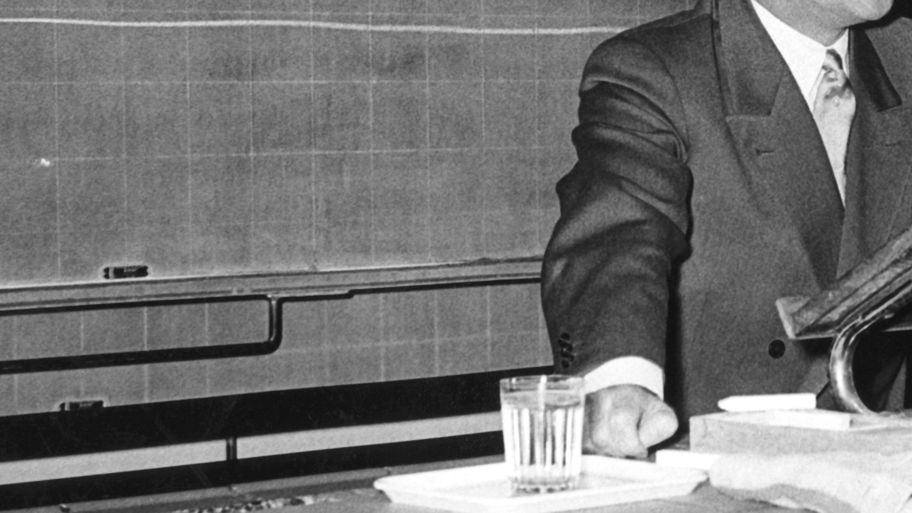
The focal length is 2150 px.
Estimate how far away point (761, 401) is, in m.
2.082
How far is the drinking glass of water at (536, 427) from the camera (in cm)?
179.6
